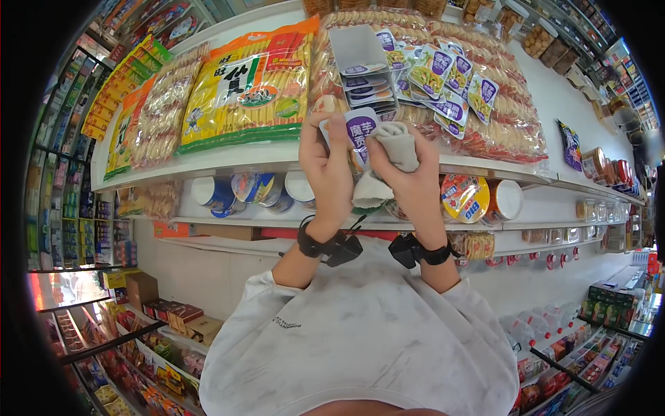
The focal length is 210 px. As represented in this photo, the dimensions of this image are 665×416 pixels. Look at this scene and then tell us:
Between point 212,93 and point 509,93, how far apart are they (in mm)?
753

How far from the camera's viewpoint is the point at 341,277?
39.0 centimetres

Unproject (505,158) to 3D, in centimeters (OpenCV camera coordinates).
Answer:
(33.9, -11.8, 35.4)

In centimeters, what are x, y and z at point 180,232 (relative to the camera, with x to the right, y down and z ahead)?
(-95.1, 10.8, 93.8)

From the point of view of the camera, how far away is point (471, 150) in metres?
0.369

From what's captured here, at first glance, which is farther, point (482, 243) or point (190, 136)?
point (482, 243)

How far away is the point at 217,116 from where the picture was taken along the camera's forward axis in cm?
40.3

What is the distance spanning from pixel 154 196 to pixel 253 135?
0.774 meters

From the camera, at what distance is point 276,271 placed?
0.355m

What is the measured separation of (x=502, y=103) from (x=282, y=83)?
51.5cm

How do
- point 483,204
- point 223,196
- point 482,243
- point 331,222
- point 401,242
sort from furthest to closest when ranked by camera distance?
point 482,243
point 223,196
point 483,204
point 401,242
point 331,222

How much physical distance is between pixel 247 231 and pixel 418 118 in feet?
2.575

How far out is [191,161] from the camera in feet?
1.344

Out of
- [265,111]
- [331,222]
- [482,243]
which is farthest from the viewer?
[482,243]

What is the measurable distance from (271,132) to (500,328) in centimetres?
55.6

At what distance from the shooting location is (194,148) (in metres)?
0.409

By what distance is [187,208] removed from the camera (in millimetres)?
762

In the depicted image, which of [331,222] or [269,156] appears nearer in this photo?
[331,222]

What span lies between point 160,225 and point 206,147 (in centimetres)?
102.3

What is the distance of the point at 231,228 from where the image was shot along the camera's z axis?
85.7 centimetres

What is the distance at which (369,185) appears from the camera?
23.3 cm

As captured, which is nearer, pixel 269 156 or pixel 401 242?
pixel 401 242

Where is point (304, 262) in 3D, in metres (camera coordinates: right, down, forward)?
(-0.072, 0.083, 0.350)
